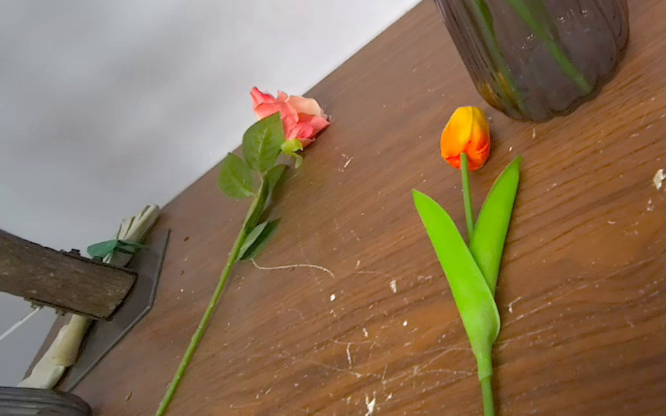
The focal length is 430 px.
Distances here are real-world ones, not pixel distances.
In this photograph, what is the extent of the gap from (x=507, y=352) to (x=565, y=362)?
30 mm

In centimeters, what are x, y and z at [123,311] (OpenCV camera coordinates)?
(-24.9, 12.1, 64.5)

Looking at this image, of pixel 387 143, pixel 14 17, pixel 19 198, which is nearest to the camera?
pixel 387 143

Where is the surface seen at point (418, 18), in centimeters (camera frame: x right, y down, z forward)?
(9.8, -19.9, 47.9)

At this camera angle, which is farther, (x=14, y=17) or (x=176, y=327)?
(x=14, y=17)

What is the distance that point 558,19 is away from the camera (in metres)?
0.205

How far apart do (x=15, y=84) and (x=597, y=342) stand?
0.769 metres

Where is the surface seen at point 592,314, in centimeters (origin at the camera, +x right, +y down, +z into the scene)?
(11.5, 4.5, 17.1)

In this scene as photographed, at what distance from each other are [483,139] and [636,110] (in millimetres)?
94

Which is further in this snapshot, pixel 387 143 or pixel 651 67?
pixel 387 143

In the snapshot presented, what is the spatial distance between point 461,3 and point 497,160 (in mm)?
95

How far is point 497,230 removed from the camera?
0.748 ft

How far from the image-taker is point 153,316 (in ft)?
1.875

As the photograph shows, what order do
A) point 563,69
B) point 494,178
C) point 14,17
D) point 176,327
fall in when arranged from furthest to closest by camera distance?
point 14,17 → point 176,327 → point 494,178 → point 563,69

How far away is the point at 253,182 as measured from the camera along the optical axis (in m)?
0.494

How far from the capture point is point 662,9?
0.726ft

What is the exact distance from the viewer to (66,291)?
61.0 centimetres

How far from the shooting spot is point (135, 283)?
2.209 ft

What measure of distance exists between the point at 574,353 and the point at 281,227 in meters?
0.319

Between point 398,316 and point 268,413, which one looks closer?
point 398,316

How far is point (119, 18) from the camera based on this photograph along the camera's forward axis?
0.614 m

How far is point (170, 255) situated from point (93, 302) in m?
0.092

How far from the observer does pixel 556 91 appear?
22.8cm
